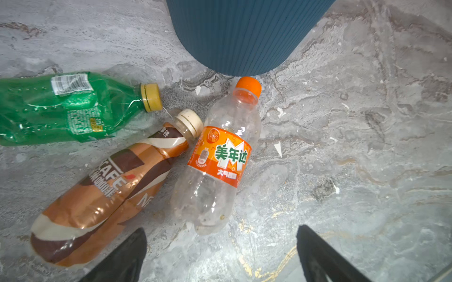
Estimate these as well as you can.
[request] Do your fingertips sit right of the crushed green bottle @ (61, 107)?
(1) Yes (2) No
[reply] (1) Yes
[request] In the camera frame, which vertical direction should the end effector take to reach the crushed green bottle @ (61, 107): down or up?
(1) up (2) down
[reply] (1) up
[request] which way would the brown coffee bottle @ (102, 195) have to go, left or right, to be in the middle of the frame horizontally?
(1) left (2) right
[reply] (2) right
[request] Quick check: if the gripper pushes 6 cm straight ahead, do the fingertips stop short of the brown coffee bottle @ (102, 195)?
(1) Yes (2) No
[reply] (2) No
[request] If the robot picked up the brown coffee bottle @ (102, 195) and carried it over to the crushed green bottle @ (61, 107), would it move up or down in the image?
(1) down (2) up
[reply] (2) up
